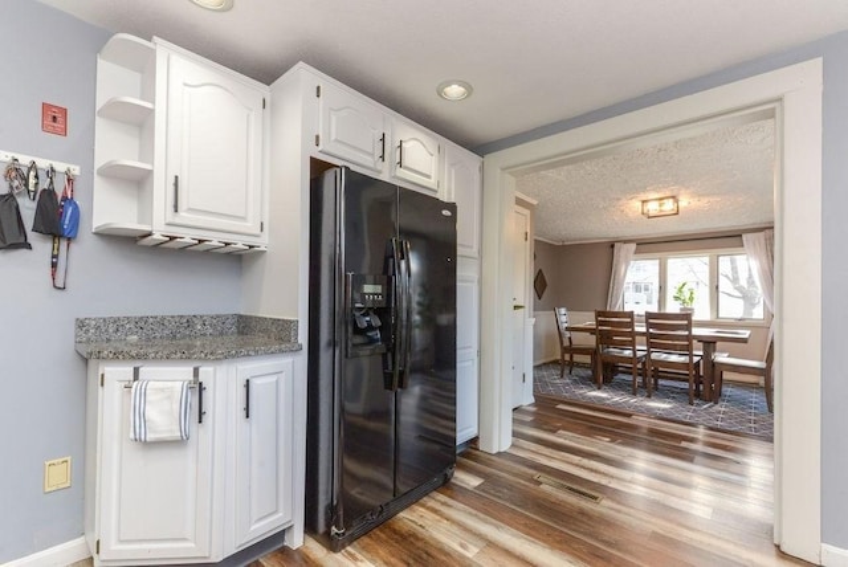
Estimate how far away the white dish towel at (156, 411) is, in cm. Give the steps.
Edges: (160, 380), (160, 441)
Actual size ≈ 22.3 cm
Size in the image = 441 - 380 = 61 px
Focal length ≈ 390 px
Depth = focal length · actual size / size in the image = 390 · 22.3 / 61 = 142.6 cm
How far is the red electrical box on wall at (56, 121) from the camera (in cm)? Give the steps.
Edges: (54, 104), (54, 135)
Actual size ≈ 12.5 cm
Size in the image = 135 - 104 = 31 px
Depth = focal length · actual size / size in the image = 390 · 12.5 / 31 = 157.3 cm
